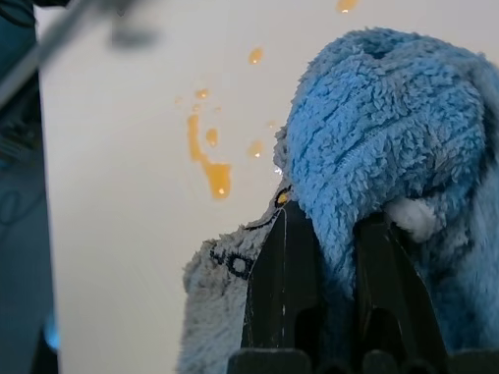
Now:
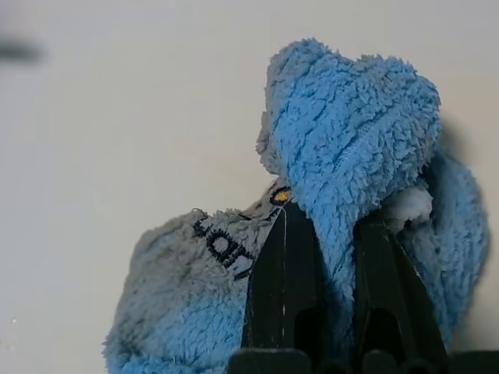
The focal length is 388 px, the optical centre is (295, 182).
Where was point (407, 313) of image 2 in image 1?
on the gripper
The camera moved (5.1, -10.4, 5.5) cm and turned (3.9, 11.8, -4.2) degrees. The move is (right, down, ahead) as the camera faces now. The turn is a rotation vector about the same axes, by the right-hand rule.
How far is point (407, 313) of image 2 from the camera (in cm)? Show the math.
Match in image 1: it moves with the camera, so can't triangulate
Estimated depth: about 8.0 cm
